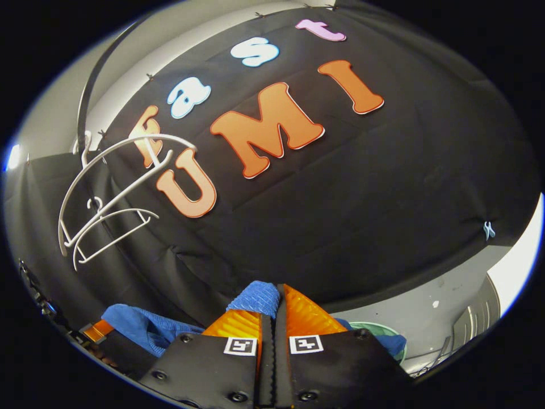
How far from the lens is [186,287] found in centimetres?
84.9

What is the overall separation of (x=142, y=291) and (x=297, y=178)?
3.121 feet

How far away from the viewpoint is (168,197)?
82.7 cm

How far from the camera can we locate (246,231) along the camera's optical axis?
0.815 metres

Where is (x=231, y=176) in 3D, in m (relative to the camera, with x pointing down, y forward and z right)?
(-0.130, 0.732, -0.168)

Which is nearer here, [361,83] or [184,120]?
[361,83]

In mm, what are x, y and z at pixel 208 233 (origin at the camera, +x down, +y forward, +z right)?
(167, 869, -327)

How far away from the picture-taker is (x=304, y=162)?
66.7 centimetres

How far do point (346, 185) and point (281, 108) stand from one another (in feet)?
1.383

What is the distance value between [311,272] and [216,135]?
2.829ft

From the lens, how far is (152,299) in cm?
63.6

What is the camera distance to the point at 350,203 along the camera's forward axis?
27.13 inches

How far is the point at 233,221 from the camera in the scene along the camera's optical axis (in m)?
0.808

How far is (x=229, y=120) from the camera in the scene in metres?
0.653

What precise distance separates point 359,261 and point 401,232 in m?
0.259

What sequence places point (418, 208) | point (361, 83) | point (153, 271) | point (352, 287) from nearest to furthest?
1. point (361, 83)
2. point (418, 208)
3. point (153, 271)
4. point (352, 287)

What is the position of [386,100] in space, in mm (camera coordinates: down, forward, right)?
(-487, 514, 471)

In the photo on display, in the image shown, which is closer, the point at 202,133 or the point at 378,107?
the point at 378,107

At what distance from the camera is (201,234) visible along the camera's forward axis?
0.885 m

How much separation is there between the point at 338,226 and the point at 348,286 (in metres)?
0.453

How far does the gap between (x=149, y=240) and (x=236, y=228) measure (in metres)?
0.556

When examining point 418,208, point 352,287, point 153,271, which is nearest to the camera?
point 418,208
